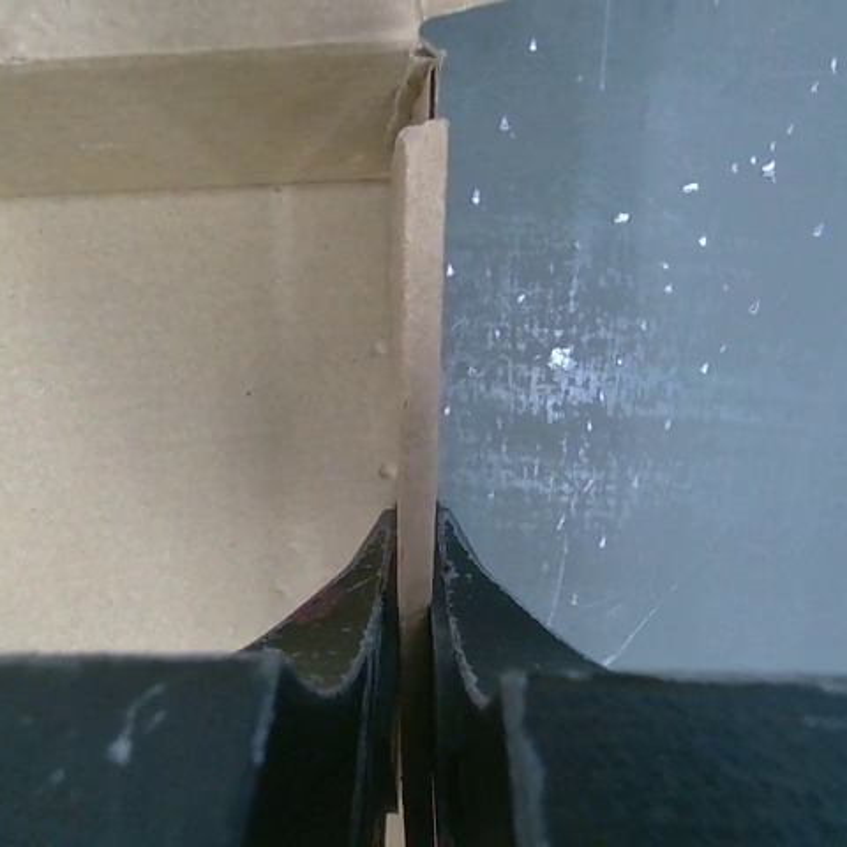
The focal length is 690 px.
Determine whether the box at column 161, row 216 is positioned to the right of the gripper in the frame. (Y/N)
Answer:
N
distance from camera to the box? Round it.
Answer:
5 inches
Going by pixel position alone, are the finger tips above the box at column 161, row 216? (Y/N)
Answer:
N
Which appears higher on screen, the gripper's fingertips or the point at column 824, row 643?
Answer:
the gripper's fingertips
